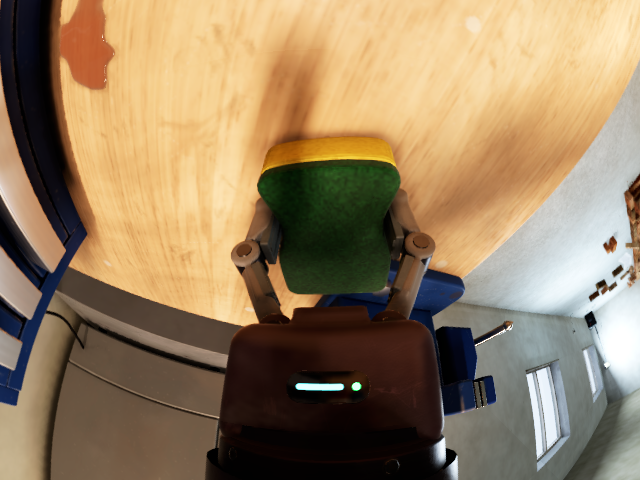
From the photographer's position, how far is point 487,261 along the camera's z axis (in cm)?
163.0

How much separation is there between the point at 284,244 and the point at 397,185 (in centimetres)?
6.2

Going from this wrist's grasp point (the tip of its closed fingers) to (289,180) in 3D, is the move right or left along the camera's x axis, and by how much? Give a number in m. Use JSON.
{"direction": "left", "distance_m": 0.018}

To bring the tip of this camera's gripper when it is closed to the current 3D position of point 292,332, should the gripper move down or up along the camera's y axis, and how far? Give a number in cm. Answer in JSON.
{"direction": "down", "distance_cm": 3.8}

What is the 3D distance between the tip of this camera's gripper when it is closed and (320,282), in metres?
0.051

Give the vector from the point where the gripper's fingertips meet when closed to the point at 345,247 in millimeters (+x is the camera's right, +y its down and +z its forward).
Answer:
(7, 18, 3)

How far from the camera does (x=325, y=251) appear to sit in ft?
0.411

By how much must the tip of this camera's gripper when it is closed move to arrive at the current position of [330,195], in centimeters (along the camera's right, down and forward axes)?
(-0.2, -0.4, -2.1)

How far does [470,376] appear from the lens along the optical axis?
0.618ft

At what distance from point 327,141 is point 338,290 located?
0.094m

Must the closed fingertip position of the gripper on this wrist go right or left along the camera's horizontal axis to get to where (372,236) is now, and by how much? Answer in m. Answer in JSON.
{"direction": "right", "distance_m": 0.019}

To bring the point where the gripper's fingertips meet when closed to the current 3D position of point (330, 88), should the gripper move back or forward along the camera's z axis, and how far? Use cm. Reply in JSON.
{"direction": "back", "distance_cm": 2.3}

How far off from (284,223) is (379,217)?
0.043 m

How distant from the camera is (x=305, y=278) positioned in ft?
0.477

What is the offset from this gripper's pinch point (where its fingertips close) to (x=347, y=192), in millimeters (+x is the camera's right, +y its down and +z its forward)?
(5, -5, -23)

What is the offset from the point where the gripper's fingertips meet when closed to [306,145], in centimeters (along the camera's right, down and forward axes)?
(-1.2, -2.8, -1.5)

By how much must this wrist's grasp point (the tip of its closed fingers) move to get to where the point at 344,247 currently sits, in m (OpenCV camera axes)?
(0.007, 0.018, 0.003)

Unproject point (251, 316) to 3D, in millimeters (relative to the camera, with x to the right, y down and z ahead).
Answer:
(-86, 95, 285)

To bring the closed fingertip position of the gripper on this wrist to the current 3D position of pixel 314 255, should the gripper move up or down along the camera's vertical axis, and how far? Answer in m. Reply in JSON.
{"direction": "down", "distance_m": 0.023}

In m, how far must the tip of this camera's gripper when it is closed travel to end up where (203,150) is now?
0.080
